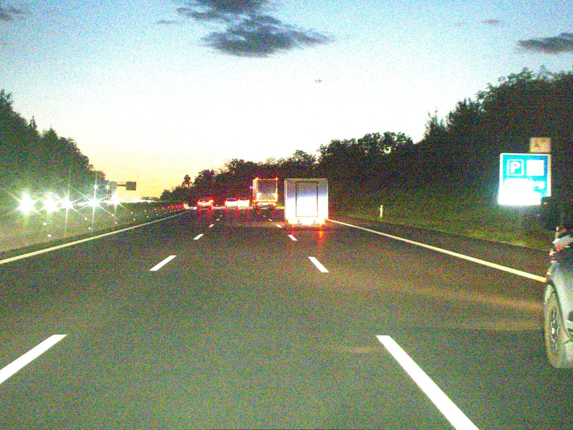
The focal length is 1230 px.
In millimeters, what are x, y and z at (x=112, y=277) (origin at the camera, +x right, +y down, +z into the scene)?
(-3202, 1143, 22540)

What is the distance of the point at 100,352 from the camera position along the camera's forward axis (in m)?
12.0

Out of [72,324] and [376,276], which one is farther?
[376,276]

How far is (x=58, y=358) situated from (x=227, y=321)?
3.64m

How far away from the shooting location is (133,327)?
14174 millimetres

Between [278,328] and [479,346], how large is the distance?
2.69 metres

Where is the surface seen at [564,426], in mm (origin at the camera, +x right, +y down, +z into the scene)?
(1878, 1420, 8314)

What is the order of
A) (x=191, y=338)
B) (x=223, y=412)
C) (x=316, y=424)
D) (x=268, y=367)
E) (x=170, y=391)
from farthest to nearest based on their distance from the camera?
1. (x=191, y=338)
2. (x=268, y=367)
3. (x=170, y=391)
4. (x=223, y=412)
5. (x=316, y=424)

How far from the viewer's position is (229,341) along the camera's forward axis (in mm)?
12803

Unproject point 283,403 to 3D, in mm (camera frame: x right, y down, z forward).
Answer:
(-22, 1372, 9017)

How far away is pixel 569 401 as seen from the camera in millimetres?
9280

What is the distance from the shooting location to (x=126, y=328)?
552 inches

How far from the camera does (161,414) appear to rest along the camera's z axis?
8.53 meters

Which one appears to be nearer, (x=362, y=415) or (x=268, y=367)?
(x=362, y=415)

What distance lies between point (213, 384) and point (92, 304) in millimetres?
7304

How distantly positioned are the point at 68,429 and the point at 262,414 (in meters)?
1.39

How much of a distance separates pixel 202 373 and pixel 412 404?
212 centimetres

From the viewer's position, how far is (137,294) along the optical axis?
735 inches

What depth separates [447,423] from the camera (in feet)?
27.3

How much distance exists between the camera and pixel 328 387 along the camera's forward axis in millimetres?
9935

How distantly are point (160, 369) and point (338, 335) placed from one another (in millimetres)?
3219

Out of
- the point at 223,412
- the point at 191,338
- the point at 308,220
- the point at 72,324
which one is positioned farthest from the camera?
the point at 308,220

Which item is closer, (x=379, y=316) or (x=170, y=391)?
(x=170, y=391)
